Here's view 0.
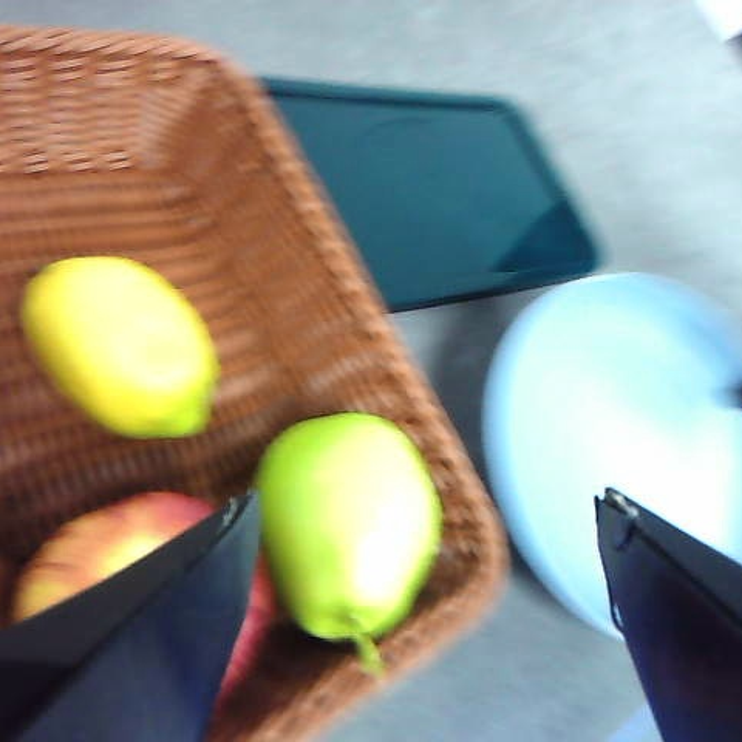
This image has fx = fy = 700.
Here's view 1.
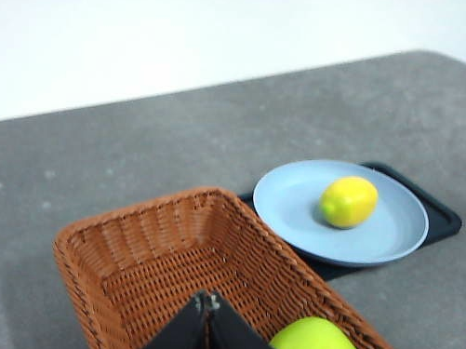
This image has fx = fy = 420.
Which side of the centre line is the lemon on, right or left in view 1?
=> right
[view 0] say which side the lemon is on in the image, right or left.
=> left
